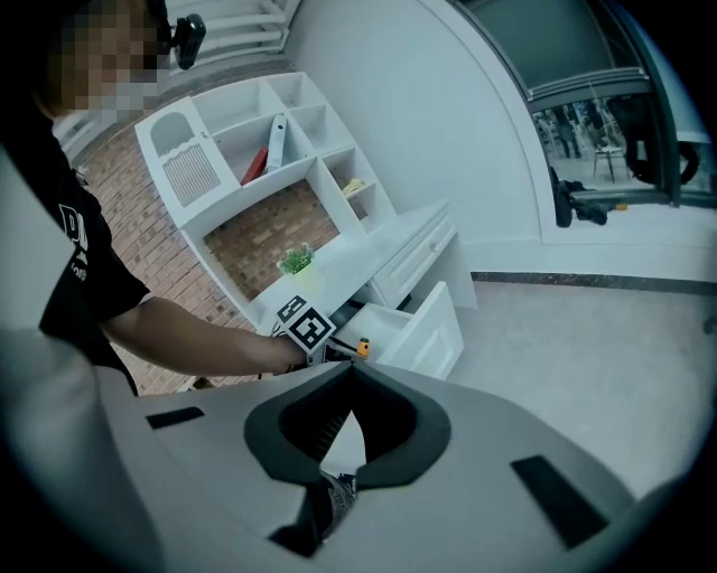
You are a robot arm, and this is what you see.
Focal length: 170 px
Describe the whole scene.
A white desk with shelves above it stands in a room with a brick-patterned wall behind it and a pale grey floor, and a potted green plant sits on the desk. A person in a black T-shirt, whose face is blurred out, reaches in from the left toward an open part of the desk, near black-and-white square markers. Part of the grey and black gripper fills the bottom of the view, and a dark-framed window or glass opening is at the upper right.
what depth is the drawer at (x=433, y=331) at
about 11.1 inches
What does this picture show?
A person in a black T-shirt reaches toward a white desk with shelves, seen through a tilted wide-angle camera.
